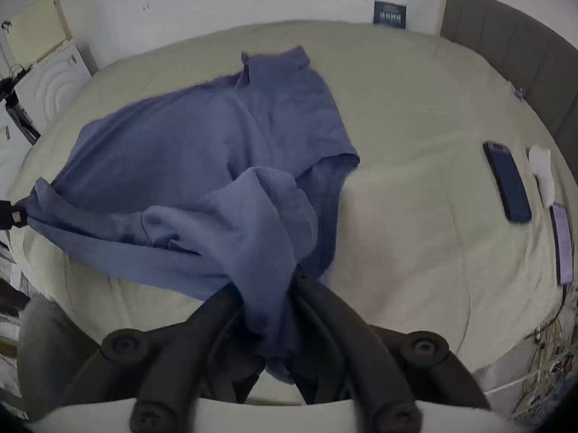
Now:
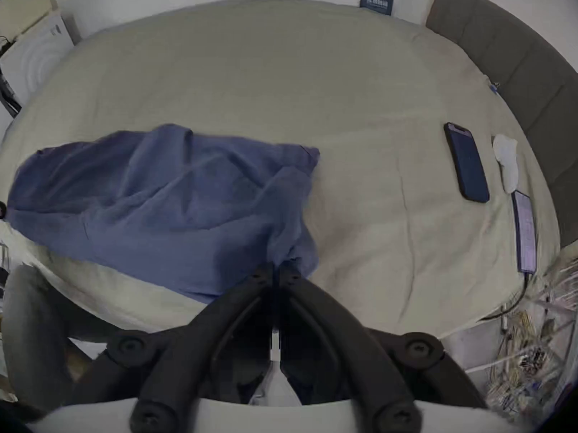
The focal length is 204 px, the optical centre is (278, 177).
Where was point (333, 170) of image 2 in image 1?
[386, 211]
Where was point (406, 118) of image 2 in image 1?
[448, 143]
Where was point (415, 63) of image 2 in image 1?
[444, 79]
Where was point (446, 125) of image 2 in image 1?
[485, 144]
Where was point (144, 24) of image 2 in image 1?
[161, 54]
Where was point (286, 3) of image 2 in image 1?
[302, 25]
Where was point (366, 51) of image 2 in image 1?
[395, 71]
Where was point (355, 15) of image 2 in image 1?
[373, 33]
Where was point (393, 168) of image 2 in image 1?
[444, 201]
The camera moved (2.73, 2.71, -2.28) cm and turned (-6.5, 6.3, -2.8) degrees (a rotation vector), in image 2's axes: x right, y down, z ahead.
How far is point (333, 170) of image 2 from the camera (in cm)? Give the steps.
Same point in image 1: (386, 211)
Lens distortion: too large to triangulate
Estimated depth ≈ 23.7 cm
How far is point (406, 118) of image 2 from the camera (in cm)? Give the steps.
Same point in image 1: (448, 143)
Lens distortion: too large to triangulate
Estimated depth ≈ 28.5 cm
